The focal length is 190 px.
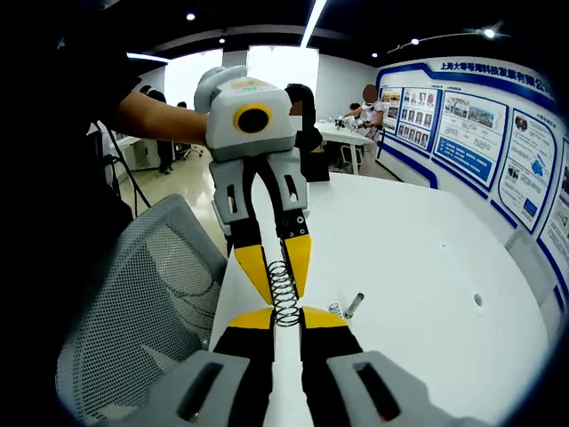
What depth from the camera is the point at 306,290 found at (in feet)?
1.01

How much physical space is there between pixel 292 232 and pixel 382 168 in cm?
418.4

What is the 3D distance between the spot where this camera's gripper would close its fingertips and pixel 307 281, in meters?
0.20

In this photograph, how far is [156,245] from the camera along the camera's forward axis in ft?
0.73

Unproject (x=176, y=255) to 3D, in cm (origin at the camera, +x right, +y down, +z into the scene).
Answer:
(-17.7, 5.7, 25.7)

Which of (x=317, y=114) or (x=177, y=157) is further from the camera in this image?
(x=317, y=114)

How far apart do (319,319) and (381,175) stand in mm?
3682

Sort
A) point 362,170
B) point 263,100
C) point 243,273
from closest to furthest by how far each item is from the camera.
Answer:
point 263,100, point 243,273, point 362,170

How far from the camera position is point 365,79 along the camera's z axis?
11.254 feet

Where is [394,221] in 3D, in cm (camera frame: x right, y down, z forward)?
(32.6, 0.3, 51.0)

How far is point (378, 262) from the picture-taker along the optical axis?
0.37 meters

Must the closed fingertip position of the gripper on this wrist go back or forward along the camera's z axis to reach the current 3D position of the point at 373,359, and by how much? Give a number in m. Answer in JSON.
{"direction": "back", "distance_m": 0.079}

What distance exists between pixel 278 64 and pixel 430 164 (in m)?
3.89

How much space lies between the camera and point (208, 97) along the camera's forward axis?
11.8cm

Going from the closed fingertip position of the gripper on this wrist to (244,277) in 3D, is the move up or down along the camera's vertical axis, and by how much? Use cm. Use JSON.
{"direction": "down", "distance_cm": 4.0}

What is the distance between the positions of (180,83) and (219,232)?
4.53 metres

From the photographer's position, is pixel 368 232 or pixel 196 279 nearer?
pixel 196 279

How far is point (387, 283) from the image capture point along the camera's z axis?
1.054 feet

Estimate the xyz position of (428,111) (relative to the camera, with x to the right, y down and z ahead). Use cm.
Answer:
(222.0, -172.0, 196.4)

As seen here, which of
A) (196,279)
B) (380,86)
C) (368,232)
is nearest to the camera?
(196,279)

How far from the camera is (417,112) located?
223.4cm

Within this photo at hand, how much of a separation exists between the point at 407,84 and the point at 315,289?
398.2 centimetres

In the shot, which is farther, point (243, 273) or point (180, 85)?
point (180, 85)

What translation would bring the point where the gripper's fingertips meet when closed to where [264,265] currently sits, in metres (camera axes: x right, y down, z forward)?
(-0.022, -0.027, 0.014)

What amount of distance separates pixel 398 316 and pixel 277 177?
1.006 feet

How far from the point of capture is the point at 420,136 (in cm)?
230.6

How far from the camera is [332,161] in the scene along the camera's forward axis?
8.360ft
